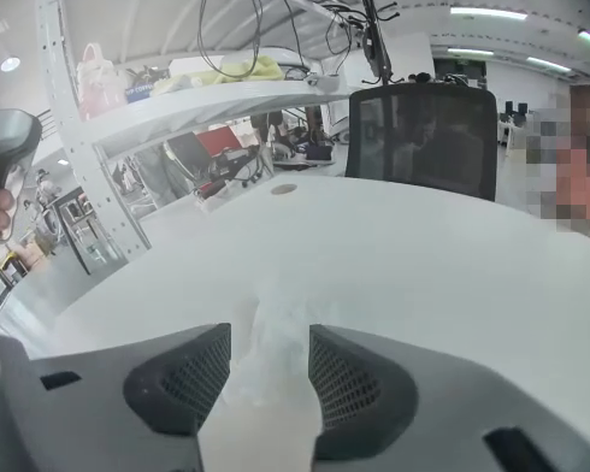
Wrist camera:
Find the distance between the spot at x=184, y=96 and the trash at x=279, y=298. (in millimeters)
457

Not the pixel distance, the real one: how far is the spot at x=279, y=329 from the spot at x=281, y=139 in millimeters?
1194

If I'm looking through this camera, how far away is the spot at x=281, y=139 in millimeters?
1101

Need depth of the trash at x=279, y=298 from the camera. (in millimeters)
166

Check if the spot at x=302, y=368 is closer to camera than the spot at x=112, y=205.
yes

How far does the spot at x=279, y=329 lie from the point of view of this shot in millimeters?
139

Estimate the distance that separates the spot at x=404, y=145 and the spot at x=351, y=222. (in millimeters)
462

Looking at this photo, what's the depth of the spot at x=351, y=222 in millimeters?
252

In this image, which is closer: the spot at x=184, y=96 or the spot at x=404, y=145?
spot at x=184, y=96

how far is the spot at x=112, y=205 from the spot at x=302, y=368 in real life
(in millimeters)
425

